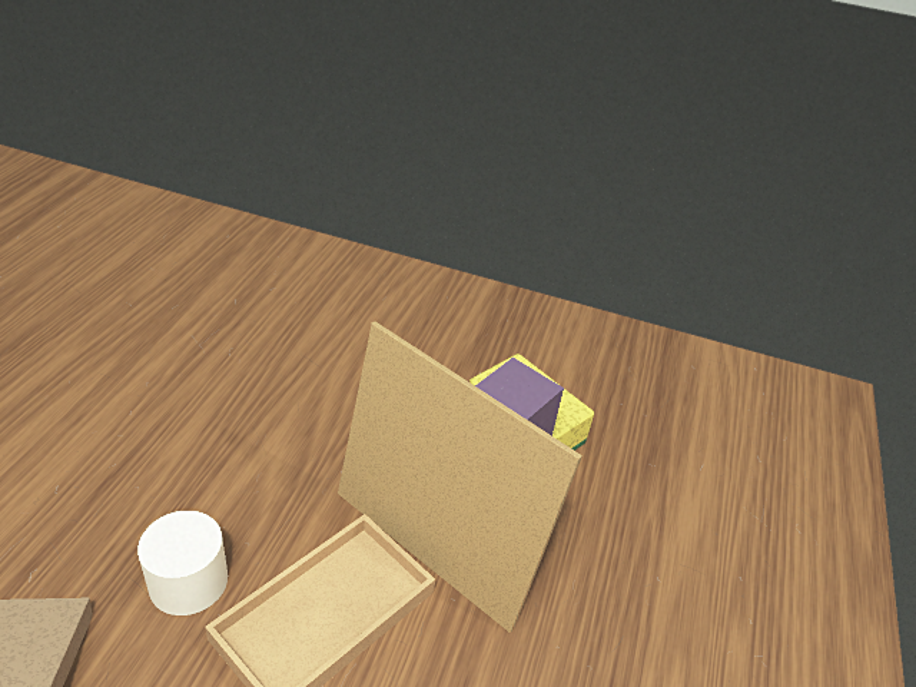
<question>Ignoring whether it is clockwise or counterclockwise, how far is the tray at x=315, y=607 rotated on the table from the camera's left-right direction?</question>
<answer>about 46°</answer>
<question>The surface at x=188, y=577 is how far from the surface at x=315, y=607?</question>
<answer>about 87 mm</answer>
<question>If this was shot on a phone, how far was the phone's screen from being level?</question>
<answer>about 50°</answer>
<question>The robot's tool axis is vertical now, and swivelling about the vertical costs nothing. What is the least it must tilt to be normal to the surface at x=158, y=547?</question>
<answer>about 0°</answer>
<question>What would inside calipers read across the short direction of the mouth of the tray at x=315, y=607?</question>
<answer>about 66 mm</answer>
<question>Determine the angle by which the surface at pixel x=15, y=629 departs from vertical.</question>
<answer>about 74°</answer>
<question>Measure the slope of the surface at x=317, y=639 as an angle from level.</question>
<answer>about 0°</answer>
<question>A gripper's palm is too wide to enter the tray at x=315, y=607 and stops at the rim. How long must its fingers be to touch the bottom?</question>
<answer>about 13 mm</answer>
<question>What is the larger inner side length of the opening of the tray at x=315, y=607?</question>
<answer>about 125 mm</answer>
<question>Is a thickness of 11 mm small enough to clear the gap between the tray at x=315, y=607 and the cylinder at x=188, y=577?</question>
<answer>yep</answer>
